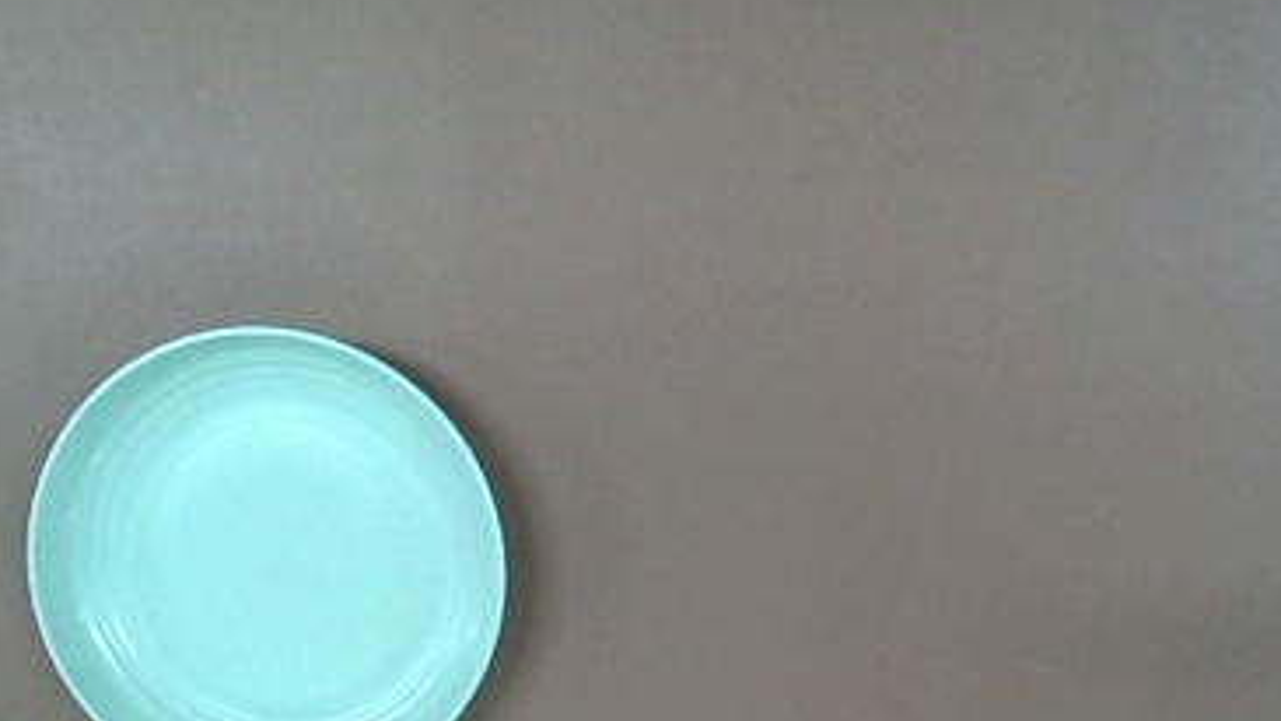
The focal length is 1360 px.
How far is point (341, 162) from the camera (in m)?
0.554
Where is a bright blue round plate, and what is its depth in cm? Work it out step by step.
Position in the image: (267, 540)
Endpoints: (29, 565), (505, 565)
Size in pixels = 505 − 29 = 476 px
True size ≈ 19.8 cm
Depth = focal length × true size / size in pixels = 1360 × 19.8 / 476 = 56.6 cm
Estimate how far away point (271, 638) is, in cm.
57.9
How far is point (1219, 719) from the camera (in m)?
0.577
